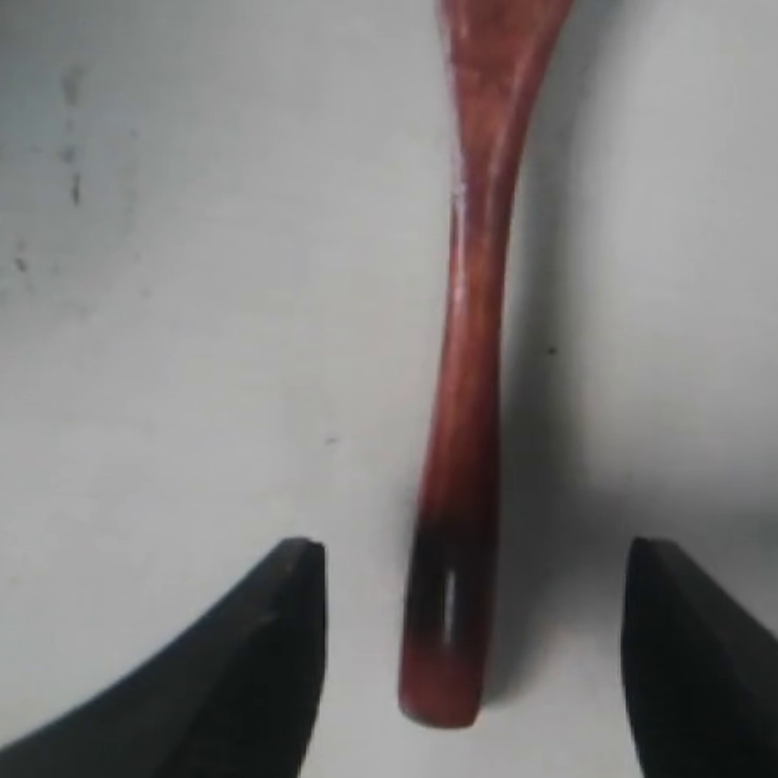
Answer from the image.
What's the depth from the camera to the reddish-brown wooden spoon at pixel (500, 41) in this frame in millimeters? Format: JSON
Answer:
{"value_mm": 105}
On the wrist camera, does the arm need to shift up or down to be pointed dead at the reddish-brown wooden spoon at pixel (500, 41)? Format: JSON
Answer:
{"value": "up"}
